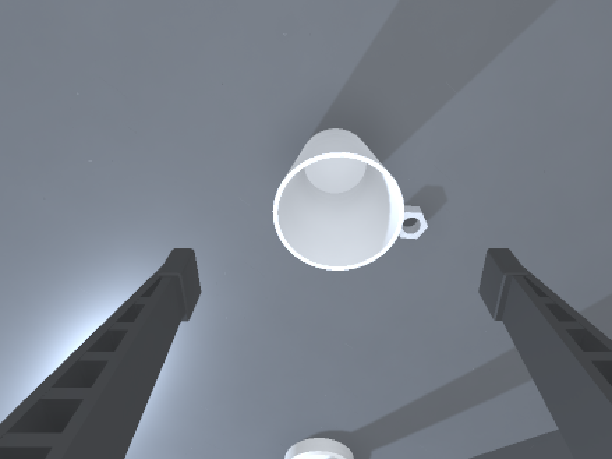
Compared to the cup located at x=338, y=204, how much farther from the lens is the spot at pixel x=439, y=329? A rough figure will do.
Approximately 9 centimetres.
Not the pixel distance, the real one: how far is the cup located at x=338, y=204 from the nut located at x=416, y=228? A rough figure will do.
Approximately 8 centimetres.
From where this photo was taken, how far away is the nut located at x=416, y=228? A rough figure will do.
Approximately 38 centimetres.
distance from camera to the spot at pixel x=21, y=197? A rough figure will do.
Approximately 39 centimetres.
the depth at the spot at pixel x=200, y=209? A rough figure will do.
Approximately 38 centimetres.
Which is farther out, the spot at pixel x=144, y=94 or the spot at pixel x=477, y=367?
The spot at pixel x=477, y=367.
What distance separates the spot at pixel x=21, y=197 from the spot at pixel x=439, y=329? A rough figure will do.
Approximately 42 centimetres.
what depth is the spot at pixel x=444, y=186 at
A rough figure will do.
Approximately 36 centimetres.
